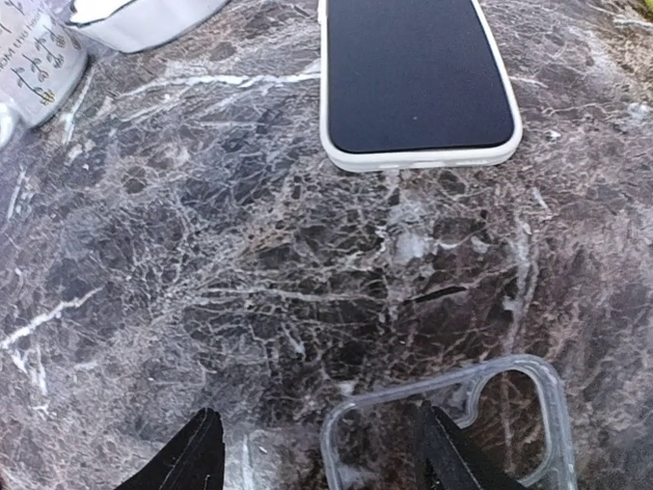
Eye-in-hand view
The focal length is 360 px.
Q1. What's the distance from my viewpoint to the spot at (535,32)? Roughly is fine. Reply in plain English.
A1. Approximately 5 inches.

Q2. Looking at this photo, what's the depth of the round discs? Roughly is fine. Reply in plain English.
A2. I can't spot any round discs.

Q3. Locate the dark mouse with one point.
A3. I don't see a dark mouse.

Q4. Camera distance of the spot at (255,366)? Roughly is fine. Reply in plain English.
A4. Approximately 5 inches.

